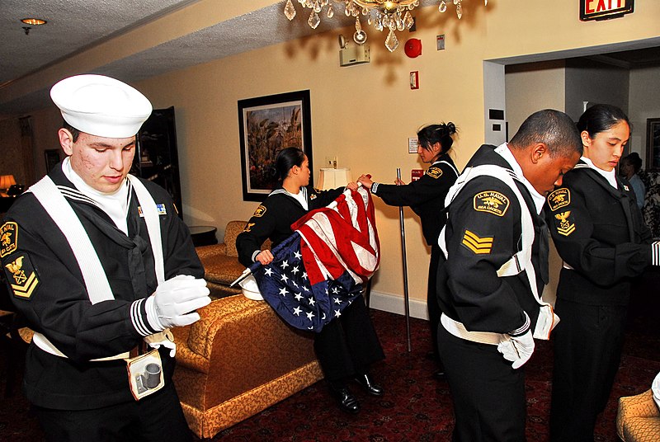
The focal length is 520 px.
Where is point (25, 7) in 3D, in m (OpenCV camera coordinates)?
(-2.60, -1.83, 4.48)

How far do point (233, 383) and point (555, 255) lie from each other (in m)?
3.45

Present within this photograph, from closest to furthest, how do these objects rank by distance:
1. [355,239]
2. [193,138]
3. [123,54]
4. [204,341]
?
[204,341], [355,239], [123,54], [193,138]

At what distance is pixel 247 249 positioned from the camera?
3416 millimetres

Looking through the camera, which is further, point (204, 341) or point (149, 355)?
point (204, 341)

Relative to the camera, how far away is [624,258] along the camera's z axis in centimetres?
226

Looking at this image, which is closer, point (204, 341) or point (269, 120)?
point (204, 341)

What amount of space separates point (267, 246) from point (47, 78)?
4.76m

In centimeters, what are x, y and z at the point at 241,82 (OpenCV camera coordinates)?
(-108, -168, 637)

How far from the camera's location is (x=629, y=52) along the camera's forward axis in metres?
7.09

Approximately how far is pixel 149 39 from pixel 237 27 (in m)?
1.17

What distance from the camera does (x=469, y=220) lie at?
180 centimetres

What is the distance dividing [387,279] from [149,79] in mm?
4817

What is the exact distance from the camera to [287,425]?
3174 millimetres

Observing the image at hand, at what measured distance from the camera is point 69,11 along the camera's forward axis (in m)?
4.69

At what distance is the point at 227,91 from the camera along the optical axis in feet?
21.6

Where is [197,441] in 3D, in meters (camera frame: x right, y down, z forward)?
(-0.77, 1.28, 3.03)

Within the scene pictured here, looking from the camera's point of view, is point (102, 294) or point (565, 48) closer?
point (102, 294)

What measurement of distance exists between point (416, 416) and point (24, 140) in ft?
37.1

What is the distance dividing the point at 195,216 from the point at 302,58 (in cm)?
293

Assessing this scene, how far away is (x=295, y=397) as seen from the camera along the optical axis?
11.6 feet

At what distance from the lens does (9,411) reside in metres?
3.57

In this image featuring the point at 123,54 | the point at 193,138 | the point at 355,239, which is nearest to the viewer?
the point at 355,239
